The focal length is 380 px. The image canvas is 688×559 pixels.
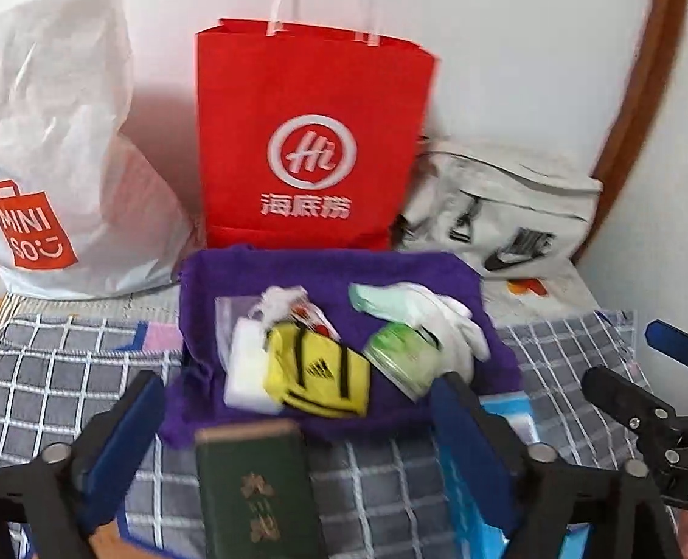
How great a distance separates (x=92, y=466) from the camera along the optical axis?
0.061m

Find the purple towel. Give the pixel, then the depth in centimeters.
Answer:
[305,272], 43.4 centimeters

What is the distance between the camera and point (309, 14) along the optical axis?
0.352m

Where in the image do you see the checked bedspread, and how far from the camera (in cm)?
(61, 364), 29.3 cm

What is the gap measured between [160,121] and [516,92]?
50.8 cm

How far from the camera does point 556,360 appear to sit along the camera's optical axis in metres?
0.445

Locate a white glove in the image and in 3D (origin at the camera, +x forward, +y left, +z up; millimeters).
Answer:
[432, 312], at (384, -93, -34)

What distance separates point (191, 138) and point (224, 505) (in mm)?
411

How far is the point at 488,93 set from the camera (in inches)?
18.64

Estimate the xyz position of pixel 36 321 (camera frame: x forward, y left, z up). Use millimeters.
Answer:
(308, 337, -49)

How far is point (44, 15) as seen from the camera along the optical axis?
138mm

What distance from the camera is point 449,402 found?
0.106 m

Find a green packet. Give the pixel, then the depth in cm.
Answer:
[398, 354], 36.3 cm

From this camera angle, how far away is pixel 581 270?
0.725 meters

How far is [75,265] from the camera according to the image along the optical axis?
0.944 feet

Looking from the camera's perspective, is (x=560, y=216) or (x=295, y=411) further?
(x=560, y=216)

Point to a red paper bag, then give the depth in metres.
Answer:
[310, 145], 0.351 metres

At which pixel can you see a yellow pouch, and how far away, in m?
(316,379), 0.322 m

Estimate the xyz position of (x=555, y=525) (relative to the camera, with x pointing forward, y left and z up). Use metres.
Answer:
(0.053, -0.044, -0.048)

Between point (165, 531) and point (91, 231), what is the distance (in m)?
0.261

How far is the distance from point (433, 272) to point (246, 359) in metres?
0.268

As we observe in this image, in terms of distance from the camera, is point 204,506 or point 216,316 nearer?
point 204,506

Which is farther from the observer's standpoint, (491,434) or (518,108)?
(518,108)
